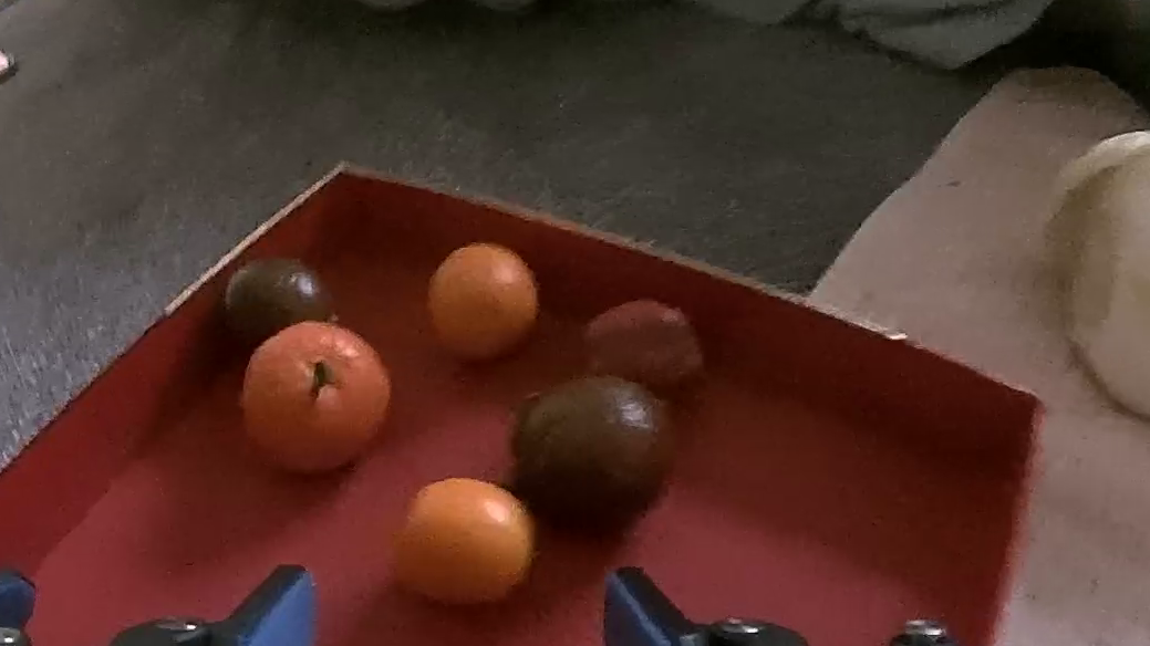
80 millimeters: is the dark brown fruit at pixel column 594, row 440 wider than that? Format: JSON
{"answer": false}
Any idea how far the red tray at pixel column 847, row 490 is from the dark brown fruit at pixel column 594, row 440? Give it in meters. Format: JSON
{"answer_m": 0.073}
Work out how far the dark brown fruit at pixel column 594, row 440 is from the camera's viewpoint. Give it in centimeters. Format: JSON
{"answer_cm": 19.3}
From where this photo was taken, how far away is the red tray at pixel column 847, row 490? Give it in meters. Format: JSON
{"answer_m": 0.202}
